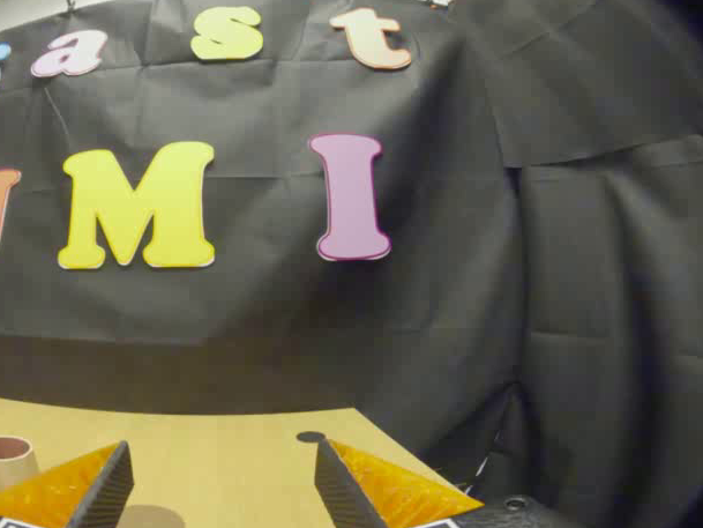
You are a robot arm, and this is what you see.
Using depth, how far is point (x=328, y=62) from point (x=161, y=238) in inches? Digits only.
28.1
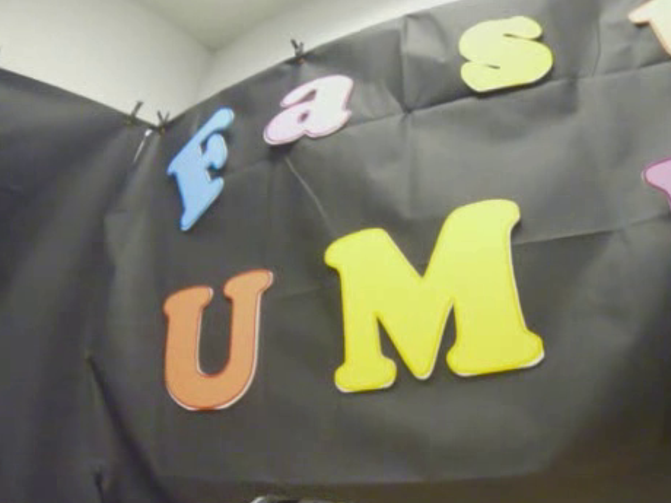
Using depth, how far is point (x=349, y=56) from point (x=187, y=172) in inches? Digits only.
23.7
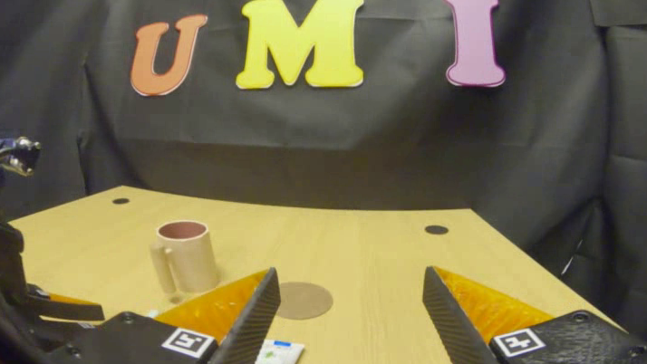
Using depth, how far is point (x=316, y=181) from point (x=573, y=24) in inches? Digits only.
36.4
